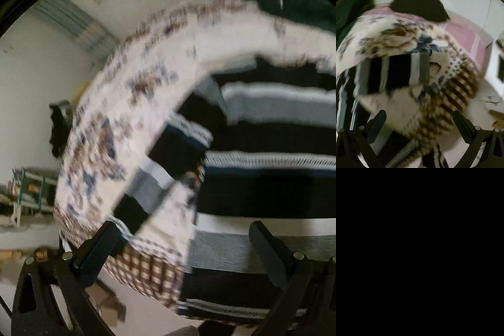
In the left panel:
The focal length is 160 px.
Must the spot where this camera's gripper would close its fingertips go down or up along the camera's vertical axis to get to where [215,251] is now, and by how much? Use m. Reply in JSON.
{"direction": "down", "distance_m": 0.118}

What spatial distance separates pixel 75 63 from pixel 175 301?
2.337 metres

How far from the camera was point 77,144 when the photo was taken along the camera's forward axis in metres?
0.704

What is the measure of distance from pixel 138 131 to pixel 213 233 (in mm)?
355

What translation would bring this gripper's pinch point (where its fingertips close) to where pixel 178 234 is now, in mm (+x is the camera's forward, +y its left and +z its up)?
(189, -10, -100)

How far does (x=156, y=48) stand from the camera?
1.994 feet

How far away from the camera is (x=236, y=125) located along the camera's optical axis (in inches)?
11.82

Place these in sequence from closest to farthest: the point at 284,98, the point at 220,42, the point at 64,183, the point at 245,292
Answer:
1. the point at 245,292
2. the point at 284,98
3. the point at 220,42
4. the point at 64,183

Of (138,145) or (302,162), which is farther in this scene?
(138,145)

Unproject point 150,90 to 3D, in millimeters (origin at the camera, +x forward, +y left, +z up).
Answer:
(504, 66, 270)

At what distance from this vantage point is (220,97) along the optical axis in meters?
0.328

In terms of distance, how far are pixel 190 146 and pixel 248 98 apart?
0.173m

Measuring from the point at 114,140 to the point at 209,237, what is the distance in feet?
1.397

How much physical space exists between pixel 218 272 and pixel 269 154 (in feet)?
0.810

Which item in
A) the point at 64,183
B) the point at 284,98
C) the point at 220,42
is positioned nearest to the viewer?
the point at 284,98

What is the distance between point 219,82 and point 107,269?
0.632m

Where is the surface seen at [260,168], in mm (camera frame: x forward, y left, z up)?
(257, -169, 2)

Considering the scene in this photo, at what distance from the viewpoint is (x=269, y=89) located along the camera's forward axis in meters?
0.270

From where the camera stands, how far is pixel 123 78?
65.1cm

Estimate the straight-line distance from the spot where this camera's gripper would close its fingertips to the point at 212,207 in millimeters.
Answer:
180

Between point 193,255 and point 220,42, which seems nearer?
point 193,255

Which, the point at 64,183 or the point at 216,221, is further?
the point at 64,183

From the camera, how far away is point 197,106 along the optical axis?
345 millimetres

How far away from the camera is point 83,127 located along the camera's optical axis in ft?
2.366

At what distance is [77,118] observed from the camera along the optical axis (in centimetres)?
82.2

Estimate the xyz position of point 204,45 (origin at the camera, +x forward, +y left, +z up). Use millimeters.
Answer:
(381, -105, 390)

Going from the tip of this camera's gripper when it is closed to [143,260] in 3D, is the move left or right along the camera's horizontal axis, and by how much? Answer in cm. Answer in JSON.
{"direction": "left", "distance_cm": 7.4}
